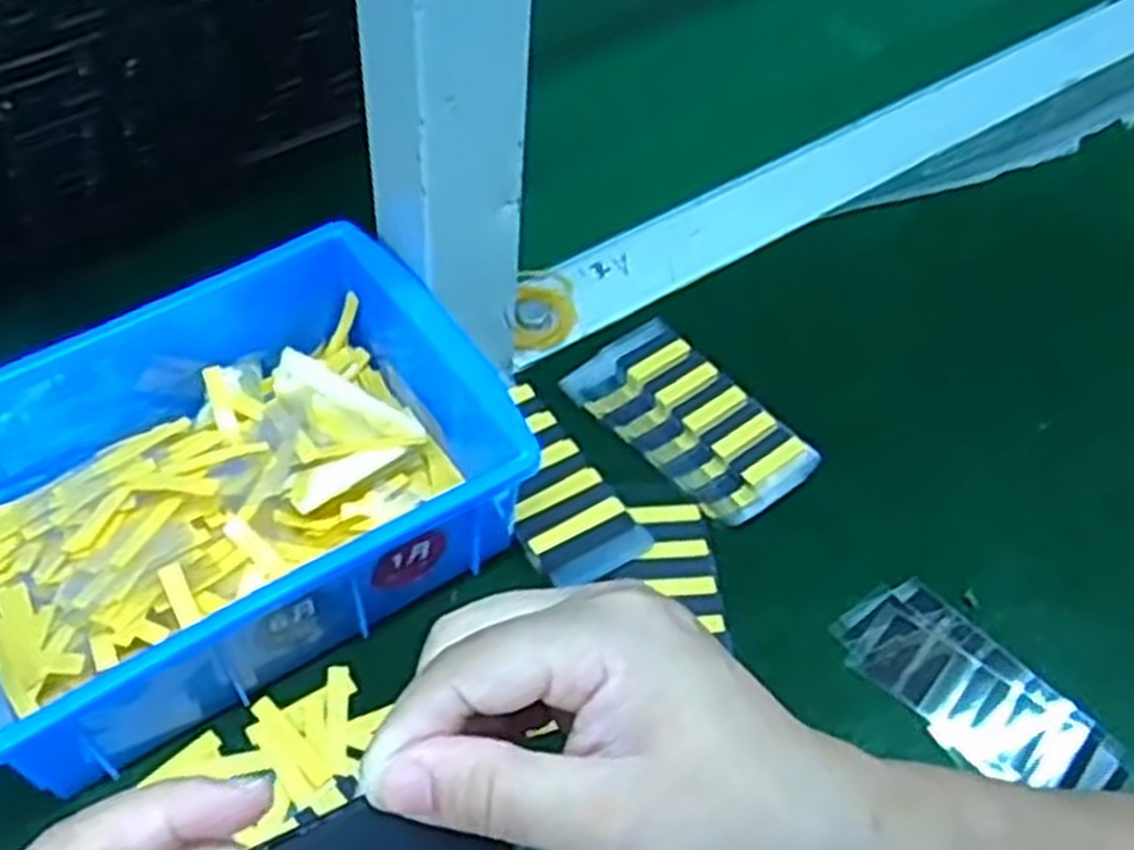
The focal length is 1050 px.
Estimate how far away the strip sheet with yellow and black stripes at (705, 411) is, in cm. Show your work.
Opposite edges: (602, 348), (782, 499)
Physical size ≈ 9.6 cm
Apparent size = √((782 − 602)² + (499 − 348)²) = 235 px
Distance from the camera = focal length × physical size ÷ apparent size = 1050 × 9.6 ÷ 235 = 42.9 cm
